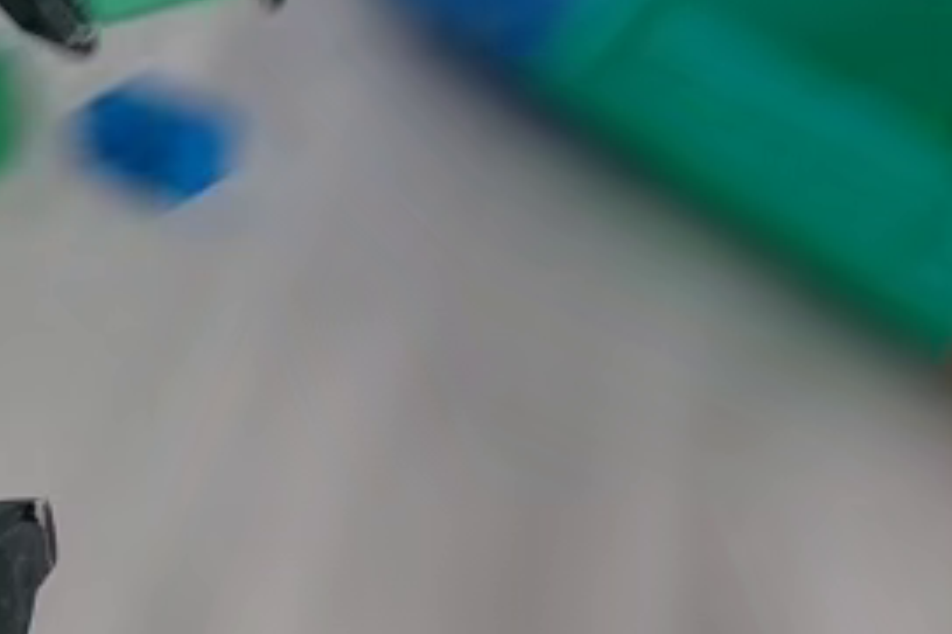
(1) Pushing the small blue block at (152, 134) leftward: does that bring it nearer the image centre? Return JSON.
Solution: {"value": "no"}
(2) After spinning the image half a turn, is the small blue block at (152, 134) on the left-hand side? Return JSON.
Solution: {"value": "no"}
